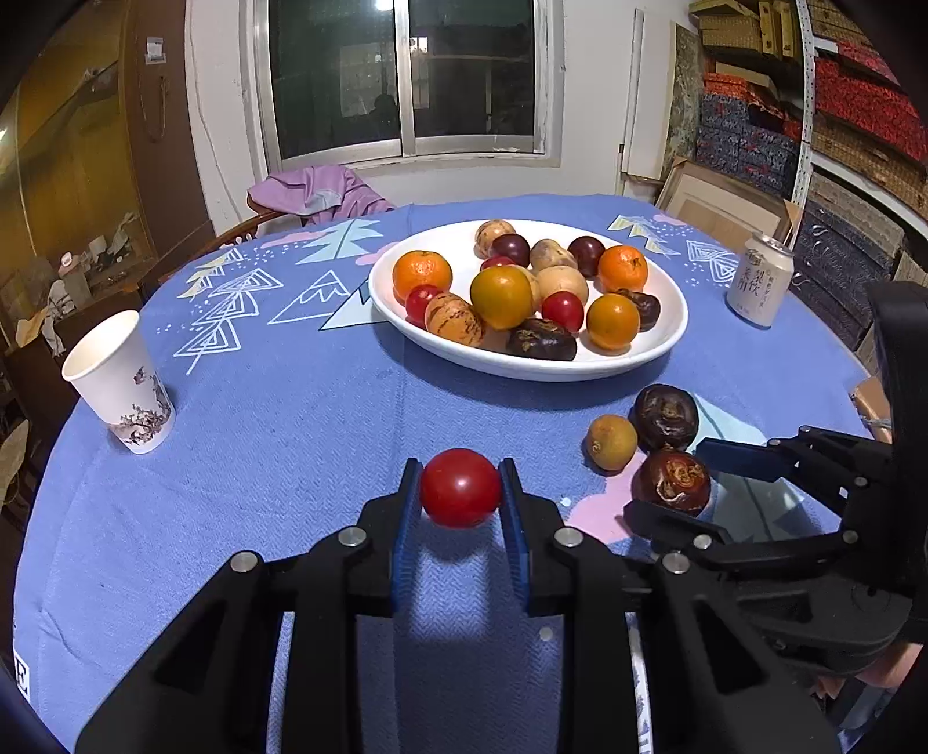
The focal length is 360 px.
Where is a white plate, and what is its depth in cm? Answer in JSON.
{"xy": [452, 242], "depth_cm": 34.4}
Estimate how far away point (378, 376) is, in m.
0.231
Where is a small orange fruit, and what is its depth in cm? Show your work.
Pixel: (417, 268)
Edge pixels: (392, 282), (449, 264)
Size in pixels = √((449 - 392)² + (282 - 264)²) = 60 px
Actual size ≈ 4.5 cm
Depth = focal length · actual size / size in pixels = 360 · 4.5 / 60 = 27.0 cm
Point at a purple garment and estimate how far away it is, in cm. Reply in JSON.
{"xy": [326, 192], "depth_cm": 86.1}
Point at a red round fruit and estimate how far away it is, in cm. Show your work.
Pixel: (459, 485)
Edge pixels: (460, 448), (460, 528)
Size in pixels = 528 - 448 = 80 px
Actual size ≈ 2.6 cm
Depth = focal length · actual size / size in pixels = 360 · 2.6 / 80 = 11.7 cm
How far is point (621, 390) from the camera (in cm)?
21.7
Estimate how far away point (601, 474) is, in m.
0.172
